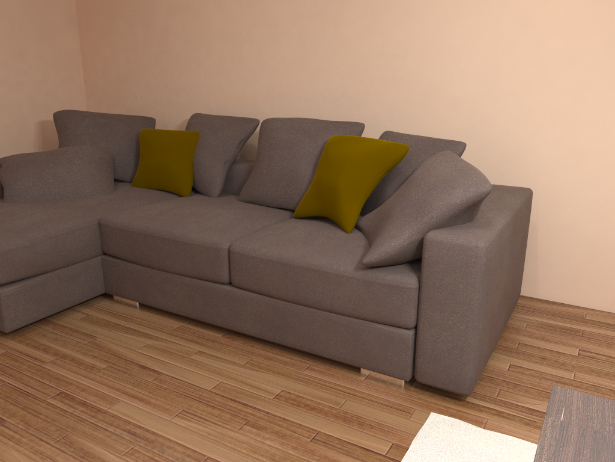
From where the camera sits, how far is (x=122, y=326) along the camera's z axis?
305cm

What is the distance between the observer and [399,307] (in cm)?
233

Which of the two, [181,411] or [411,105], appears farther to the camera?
[411,105]

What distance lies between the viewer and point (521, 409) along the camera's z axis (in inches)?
90.7

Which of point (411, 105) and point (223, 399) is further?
point (411, 105)

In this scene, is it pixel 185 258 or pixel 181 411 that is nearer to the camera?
pixel 181 411

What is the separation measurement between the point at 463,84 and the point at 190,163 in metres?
1.95

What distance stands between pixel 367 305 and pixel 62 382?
1468mm

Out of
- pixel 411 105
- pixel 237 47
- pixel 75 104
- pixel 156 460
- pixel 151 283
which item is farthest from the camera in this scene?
pixel 75 104

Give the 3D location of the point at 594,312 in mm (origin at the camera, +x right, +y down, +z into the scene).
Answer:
(1751, 497, 3252)

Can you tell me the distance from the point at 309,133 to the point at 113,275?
1.50 meters

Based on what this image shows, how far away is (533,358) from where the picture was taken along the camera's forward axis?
2715 millimetres

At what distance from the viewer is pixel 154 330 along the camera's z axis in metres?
3.00

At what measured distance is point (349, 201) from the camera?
2839 millimetres

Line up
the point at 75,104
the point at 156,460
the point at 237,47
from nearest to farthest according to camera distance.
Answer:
the point at 156,460, the point at 237,47, the point at 75,104

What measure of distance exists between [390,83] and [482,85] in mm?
613

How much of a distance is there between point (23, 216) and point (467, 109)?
9.14ft

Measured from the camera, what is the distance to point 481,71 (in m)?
3.29

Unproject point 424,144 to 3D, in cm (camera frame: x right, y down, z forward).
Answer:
(65, -48, 295)

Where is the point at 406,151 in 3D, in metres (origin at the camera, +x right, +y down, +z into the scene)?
(0.52, -0.41, 2.77)

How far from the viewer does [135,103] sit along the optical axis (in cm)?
485

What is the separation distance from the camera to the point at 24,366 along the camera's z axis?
2.63m

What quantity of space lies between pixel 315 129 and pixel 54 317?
1948 mm
